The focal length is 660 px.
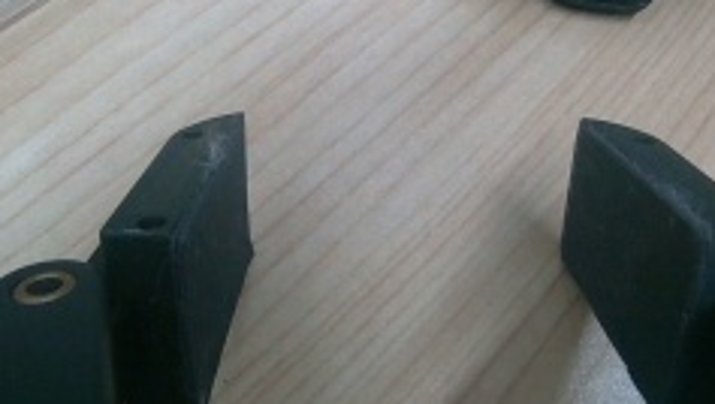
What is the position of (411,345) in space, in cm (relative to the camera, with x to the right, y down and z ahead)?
(0.8, 2.2, 10.4)

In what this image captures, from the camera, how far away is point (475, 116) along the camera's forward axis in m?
0.120

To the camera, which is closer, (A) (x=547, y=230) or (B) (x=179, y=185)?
(B) (x=179, y=185)

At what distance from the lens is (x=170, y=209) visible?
0.072 m

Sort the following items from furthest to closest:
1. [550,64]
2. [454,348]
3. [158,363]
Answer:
[550,64] → [454,348] → [158,363]

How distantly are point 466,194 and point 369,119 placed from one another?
0.022 metres

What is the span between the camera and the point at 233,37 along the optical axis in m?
0.125

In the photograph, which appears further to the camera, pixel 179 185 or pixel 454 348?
pixel 454 348

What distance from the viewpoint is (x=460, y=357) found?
10.4 cm

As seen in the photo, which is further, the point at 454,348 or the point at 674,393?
the point at 454,348

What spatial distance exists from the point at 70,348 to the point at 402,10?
3.69 inches

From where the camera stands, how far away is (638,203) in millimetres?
77

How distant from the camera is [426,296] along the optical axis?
107 mm

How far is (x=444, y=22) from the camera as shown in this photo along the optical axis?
0.128 meters

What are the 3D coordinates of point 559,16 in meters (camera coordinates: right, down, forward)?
(0.040, -0.037, 0.129)

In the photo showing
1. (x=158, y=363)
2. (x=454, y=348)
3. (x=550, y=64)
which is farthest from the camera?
(x=550, y=64)

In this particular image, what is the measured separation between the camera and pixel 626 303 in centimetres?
8.1

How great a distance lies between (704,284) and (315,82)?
0.251 feet

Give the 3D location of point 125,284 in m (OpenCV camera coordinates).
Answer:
(-0.024, 0.009, 0.069)

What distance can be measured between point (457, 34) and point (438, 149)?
26 mm

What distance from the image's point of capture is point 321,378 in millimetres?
102

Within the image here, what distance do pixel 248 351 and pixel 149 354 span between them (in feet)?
0.109

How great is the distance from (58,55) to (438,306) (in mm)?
85
